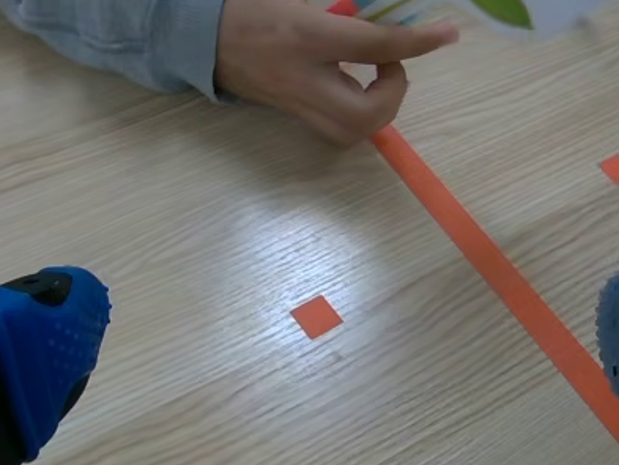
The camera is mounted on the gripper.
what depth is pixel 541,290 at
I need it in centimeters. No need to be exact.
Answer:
32cm.
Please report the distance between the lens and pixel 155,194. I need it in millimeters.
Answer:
344mm.
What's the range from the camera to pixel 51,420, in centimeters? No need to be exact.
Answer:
9cm.
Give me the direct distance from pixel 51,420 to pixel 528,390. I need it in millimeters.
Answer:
249mm.
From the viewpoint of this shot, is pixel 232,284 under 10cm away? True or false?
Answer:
False.
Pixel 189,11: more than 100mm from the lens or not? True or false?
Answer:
True.
